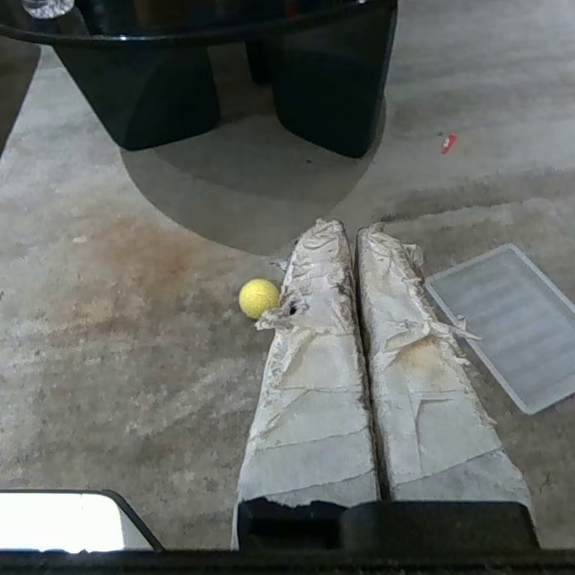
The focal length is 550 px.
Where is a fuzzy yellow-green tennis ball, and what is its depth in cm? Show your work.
Location: (258, 295)
Edges: (241, 307), (275, 285)
Size in the image = √((275 − 241)² + (307 − 285)²) = 40 px
Actual size ≈ 6.5 cm
Depth = focal length × actual size / size in the image = 550 × 6.5 / 40 = 89.4 cm
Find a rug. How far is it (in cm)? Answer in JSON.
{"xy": [86, 388], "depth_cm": 86.7}
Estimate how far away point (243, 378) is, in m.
0.851
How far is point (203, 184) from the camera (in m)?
1.146
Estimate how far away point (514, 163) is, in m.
1.103
